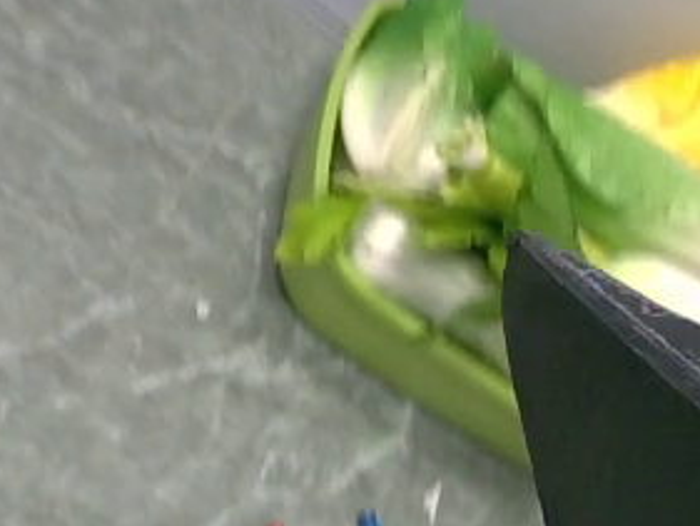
Does pixel <113, 387> lie beyond 0.2 metres of the camera? yes
distance camera pixel <105, 46>
Give it in meters. Tell me briefly. About 0.595 metres from the camera.
Can you tell how far pixel <419, 168> is from the camera (meters)? Tell me briefly. Approximately 0.527 metres.
Looking at this photo, would you say pixel <242, 345> is nearer to the camera than pixel <58, 360>? no
Estimate depth: pixel <397, 449>. Give it in meters. Answer in a sentence. It's 0.596 metres away.
Now find how far pixel <397, 449> is from pixel <242, 345>. Give it in meters. Tell me briefly. Around 0.114 metres, point to point.
